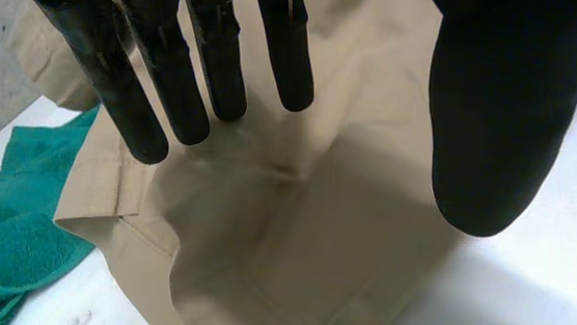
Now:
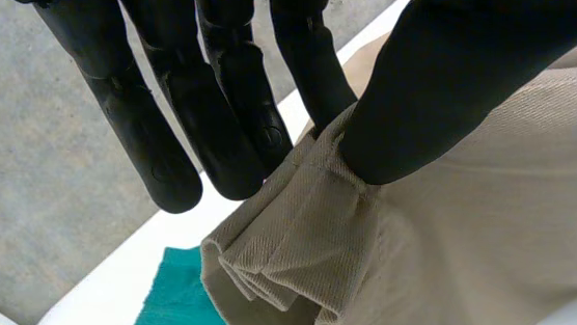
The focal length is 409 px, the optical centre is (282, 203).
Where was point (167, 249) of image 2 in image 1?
[16, 128]
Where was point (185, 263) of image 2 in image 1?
[33, 139]
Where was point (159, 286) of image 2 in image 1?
[7, 164]
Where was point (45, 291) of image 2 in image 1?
out of view
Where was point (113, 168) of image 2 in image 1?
out of view
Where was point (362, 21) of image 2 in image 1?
out of view
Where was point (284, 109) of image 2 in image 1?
hidden
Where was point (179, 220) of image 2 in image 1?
[44, 114]
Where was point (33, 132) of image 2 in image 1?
out of view
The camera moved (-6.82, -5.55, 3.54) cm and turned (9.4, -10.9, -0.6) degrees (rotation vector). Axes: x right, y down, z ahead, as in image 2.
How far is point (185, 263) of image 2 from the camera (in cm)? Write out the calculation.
Same point in image 1: (33, 139)
Lens distortion: small
With the camera's turn undone = (33, 139) rotated by (-9.4, 10.9, 0.6) degrees = (132, 207)
Parallax in y = 207 - 263 = -56 px
Pixels from centre = 207 - 203 = 4 px
Depth = (focal length × move down - pixels from centre × move ahead) / parallax = (409 × (-5.55) - 4 × 3.54) / (-56) = (-2269.95 - 14.16) / (-56) = -2284.11 / (-56) = 40.8 cm
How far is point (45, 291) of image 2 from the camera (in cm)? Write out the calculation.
Same point in image 1: out of view, so can't triangulate
Depth ≈ 67.3 cm
